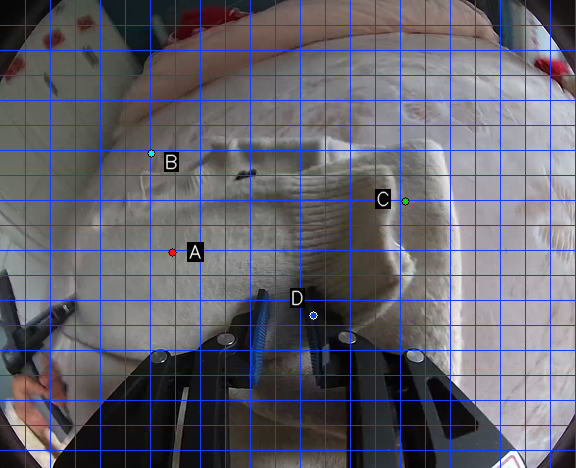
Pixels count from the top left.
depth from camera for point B 36.5 cm.
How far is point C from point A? 16.3 cm.
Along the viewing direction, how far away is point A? 15.4 cm.
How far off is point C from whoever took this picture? 10.9 cm.
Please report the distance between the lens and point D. 9.2 cm.
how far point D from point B 44.8 cm.
